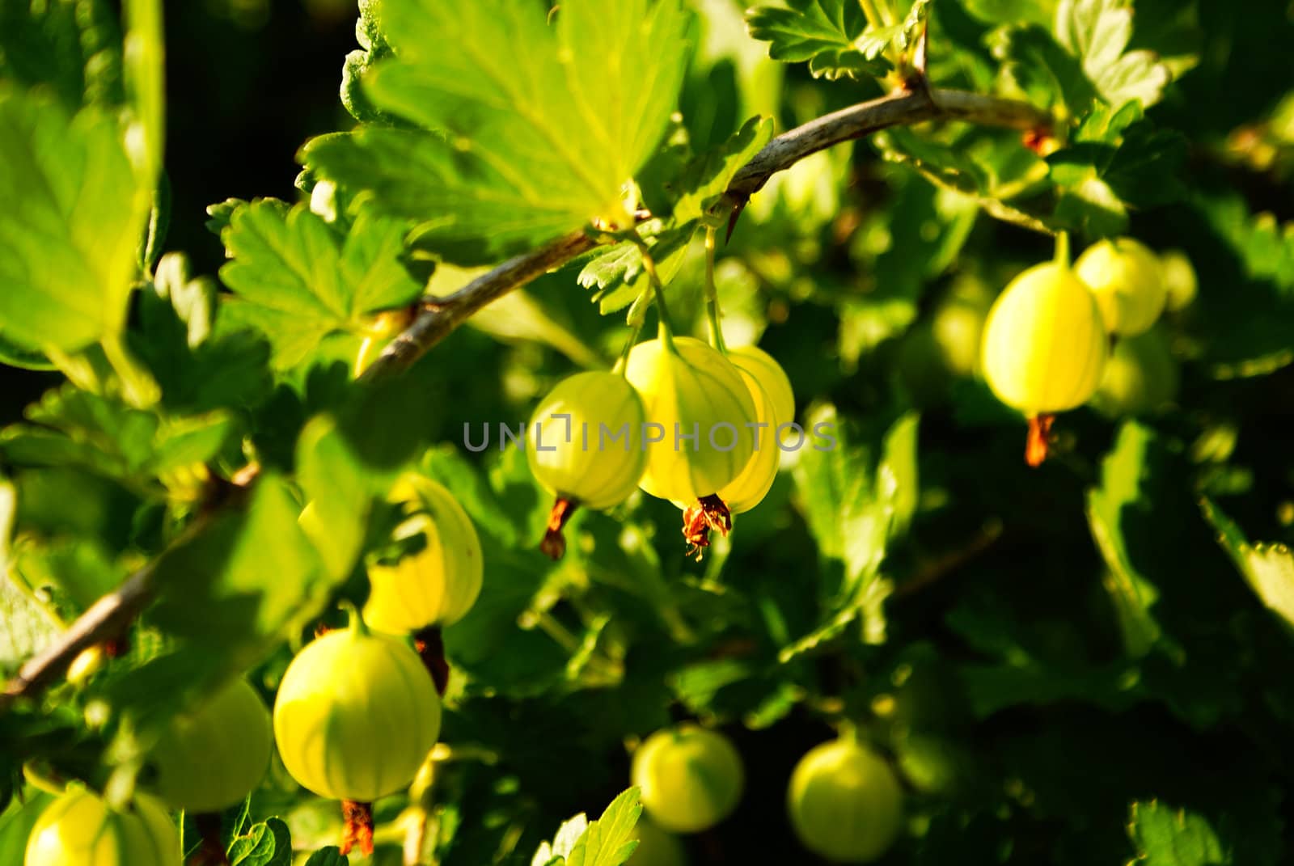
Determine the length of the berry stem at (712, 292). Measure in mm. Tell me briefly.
Roughly 14 mm at its longest.
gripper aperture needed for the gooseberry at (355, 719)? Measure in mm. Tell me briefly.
My estimate is 17 mm.
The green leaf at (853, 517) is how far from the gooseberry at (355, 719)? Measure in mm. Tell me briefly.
That's roughly 92 mm.
